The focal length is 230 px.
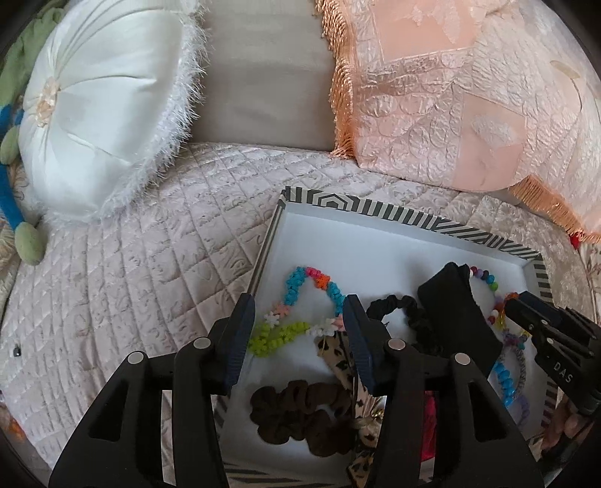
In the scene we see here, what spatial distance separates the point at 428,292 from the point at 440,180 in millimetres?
179

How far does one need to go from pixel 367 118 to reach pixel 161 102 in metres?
0.23

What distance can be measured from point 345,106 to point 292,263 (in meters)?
0.18

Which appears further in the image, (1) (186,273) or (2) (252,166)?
(2) (252,166)

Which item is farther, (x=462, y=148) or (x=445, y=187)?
(x=445, y=187)

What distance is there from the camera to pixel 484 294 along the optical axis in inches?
7.02

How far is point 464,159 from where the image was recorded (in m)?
0.23

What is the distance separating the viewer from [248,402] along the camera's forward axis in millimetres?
133

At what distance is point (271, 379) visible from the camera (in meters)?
0.15

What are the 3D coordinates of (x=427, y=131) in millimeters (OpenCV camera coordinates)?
(163, -144, 231)

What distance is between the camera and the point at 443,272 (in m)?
0.15

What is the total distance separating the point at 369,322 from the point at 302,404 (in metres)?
0.07

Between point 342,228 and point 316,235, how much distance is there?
0.03 m

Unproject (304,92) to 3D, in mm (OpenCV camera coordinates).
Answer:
(10, -199, 254)

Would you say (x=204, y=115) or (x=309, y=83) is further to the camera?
(x=204, y=115)

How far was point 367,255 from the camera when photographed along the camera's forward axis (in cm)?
20.1

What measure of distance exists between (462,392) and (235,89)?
36.5 centimetres

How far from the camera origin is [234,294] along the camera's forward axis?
0.19 meters

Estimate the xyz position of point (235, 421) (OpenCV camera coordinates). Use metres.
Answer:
(-0.043, 0.122, 0.123)

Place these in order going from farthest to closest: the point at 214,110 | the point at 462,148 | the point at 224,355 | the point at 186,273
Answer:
the point at 214,110 → the point at 462,148 → the point at 186,273 → the point at 224,355

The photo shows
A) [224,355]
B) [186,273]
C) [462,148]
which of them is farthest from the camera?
[462,148]

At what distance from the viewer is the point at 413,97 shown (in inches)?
7.64

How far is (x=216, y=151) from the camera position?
308mm
